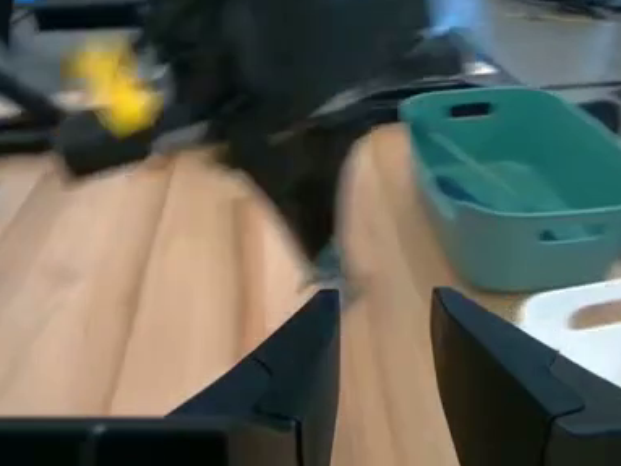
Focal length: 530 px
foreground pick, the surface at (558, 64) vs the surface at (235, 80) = surface at (235, 80)
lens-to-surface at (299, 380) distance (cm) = 6.8
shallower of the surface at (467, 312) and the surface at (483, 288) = surface at (467, 312)
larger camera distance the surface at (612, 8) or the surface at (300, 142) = surface at (612, 8)
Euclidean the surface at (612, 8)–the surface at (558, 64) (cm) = 140.1
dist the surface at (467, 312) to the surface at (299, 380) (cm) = 3.8
